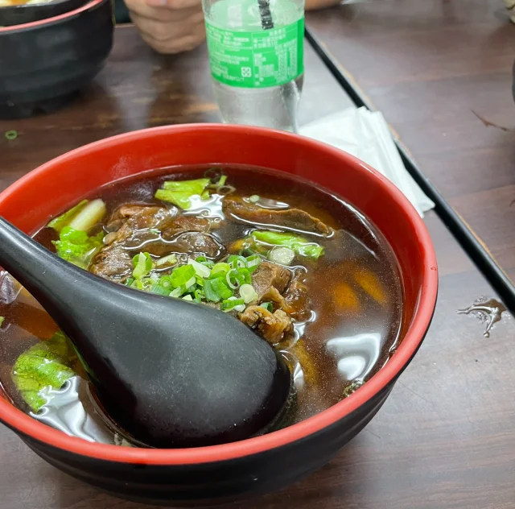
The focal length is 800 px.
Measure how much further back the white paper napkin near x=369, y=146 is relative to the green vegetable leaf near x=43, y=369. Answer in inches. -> Estimated 6 in.
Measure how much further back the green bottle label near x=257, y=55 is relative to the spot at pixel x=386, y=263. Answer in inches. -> Estimated 3 in.
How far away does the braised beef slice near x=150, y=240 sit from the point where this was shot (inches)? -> 17 in, roughly.
